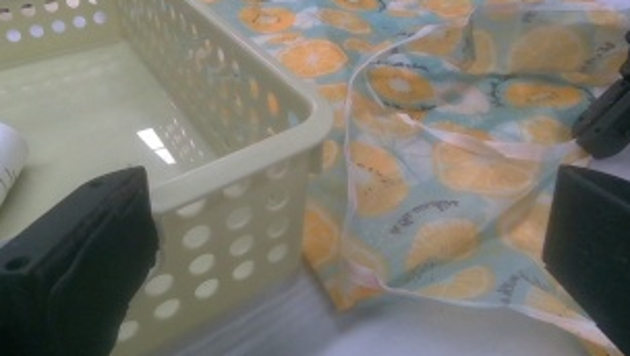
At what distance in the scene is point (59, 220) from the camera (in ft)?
0.228

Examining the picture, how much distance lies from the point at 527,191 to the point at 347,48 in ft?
0.553

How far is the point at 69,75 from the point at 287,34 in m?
0.161

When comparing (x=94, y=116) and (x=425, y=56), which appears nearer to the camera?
(x=94, y=116)

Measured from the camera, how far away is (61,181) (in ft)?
0.771

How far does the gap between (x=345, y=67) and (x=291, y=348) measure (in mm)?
193

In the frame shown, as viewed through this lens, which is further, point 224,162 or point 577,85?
point 577,85

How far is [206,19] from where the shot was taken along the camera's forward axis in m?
0.201

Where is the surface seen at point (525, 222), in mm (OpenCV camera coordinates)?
(96, 20, 207)

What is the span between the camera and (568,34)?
334 mm

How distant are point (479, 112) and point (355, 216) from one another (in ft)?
0.420

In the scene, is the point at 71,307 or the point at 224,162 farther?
the point at 224,162

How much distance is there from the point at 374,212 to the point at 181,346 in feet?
0.320

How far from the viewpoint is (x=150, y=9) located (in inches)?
10.54

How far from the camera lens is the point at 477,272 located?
0.612ft

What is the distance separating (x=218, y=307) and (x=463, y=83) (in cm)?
22.9

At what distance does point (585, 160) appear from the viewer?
251 millimetres

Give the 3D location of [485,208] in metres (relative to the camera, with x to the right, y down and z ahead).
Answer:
(0.079, 0.014, 0.210)

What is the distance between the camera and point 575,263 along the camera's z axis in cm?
8.7

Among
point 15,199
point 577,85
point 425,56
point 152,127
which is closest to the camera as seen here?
point 15,199

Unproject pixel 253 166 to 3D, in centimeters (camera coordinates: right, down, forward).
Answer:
(-1.7, -0.3, 12.5)

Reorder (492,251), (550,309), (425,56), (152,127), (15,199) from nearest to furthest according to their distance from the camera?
(550,309)
(492,251)
(15,199)
(152,127)
(425,56)

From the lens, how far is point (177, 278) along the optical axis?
0.147 m
